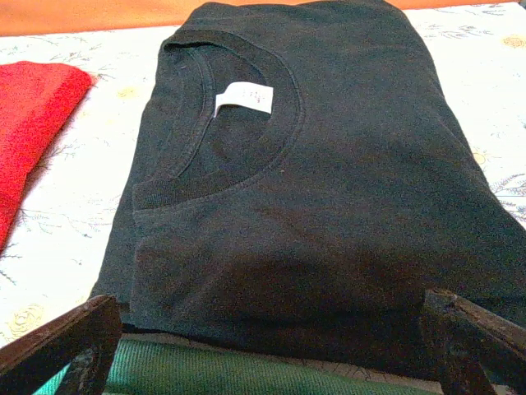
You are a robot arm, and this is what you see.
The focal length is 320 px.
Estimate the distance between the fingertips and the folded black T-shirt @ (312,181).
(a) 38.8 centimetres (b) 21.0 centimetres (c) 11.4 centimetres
c
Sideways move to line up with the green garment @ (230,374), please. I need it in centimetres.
left by 1.6 centimetres
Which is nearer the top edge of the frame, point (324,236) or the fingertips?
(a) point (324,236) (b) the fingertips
a
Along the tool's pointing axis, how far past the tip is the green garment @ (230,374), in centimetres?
1.3 centimetres
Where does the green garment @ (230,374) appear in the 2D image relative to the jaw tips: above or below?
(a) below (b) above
a
